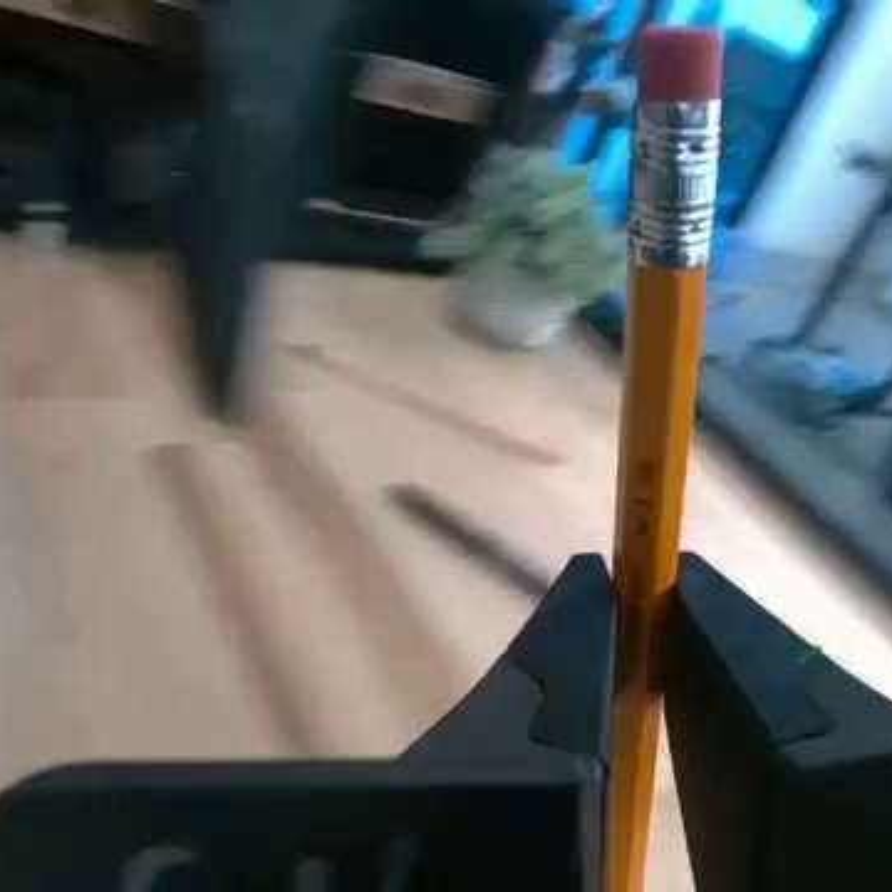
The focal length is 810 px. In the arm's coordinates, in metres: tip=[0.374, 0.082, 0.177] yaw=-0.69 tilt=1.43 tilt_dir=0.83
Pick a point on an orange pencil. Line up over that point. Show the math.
Orange pencil: at (652, 424)
Going straight down, the gripper lands: below the image
Offset right in the image ≈ -0.011 m
Offset up in the image ≈ -0.010 m (measured parallel to the ground, though from here the point appears above the landing spot)
Image right, in the arm's axes = (cos(yaw), sin(yaw)) = (cos(-0.69), sin(-0.69)) = (0.771, -0.637)
Image up, in the arm's axes = (-sin(yaw), cos(yaw)) = (0.637, 0.771)
Move = offset right × image right + offset up × image up = -0.011 × (0.771, -0.637) + (-0.010) × (0.637, 0.771) = (-0.015, -0.001) m
Goal = tip + move = (0.374, 0.082) + (-0.015, -0.001) = (0.359, 0.081) m
Distance to move = √((-0.015)² + (-0.001)²) = 0.015 m
Lined up to begin with (within 0.02 m)? 0.015 < 0.02, so yes
